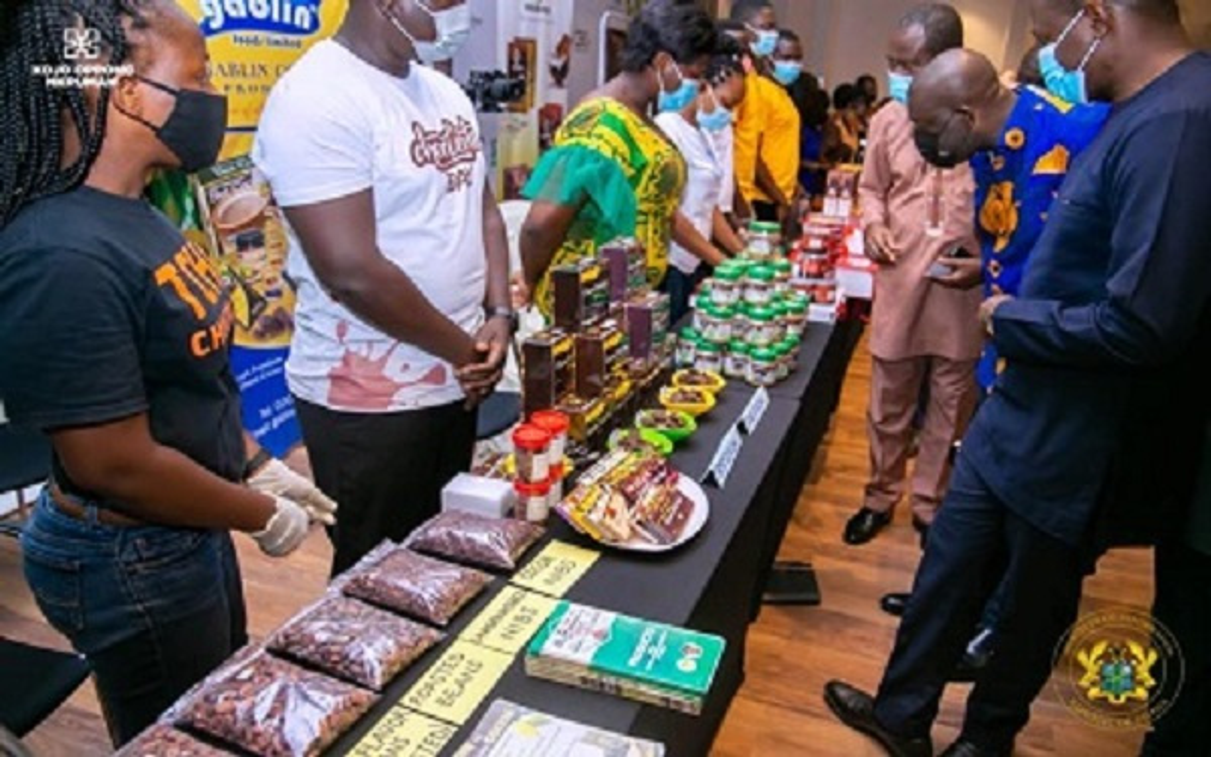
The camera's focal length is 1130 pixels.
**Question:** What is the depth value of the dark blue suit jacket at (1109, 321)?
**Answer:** 190.7 cm

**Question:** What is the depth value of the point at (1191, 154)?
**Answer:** 183.7 cm

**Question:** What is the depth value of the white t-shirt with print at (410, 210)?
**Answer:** 204.8 cm

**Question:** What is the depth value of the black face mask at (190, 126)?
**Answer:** 161.2 cm

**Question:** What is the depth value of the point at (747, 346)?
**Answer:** 255.4 cm

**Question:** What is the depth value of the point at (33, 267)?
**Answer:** 144.1 cm

